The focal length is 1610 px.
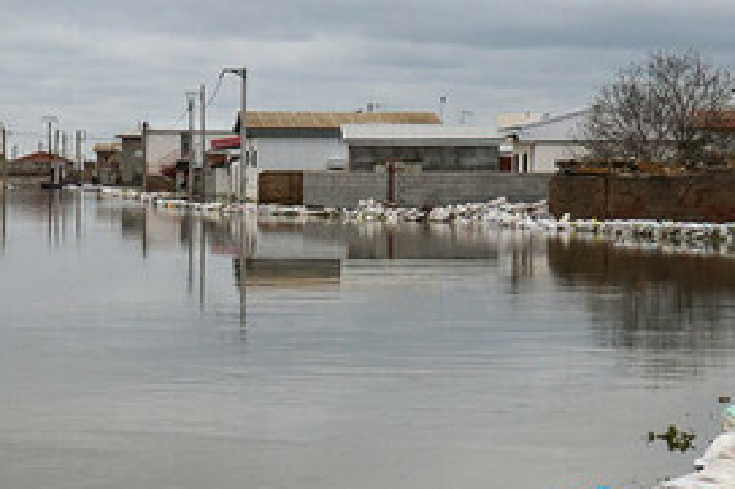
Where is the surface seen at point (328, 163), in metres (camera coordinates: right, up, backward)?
(-1.93, 3.96, -79.00)

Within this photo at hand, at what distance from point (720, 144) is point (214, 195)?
24732mm

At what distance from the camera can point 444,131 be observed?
79.0m

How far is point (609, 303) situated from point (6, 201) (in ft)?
192

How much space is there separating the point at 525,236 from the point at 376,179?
2160cm

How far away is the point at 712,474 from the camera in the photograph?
7.13 meters

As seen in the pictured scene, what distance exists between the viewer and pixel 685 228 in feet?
144

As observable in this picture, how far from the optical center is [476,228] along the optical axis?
5047 cm

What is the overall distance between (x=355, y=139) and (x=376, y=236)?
3601cm

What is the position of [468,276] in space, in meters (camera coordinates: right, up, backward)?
(1.62, -0.52, -26.26)

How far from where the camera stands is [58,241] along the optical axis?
120ft

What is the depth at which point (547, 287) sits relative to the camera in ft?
78.5

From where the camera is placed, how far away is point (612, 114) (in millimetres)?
68757

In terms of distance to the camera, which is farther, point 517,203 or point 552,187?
point 517,203

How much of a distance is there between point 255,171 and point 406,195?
469 inches

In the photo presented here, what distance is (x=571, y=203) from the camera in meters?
51.5

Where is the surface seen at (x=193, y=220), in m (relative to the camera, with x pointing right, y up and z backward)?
(-5.78, 0.81, -53.31)

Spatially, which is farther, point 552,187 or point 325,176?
point 325,176

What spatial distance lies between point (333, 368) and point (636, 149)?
53.5m

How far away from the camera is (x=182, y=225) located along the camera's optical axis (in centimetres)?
4796
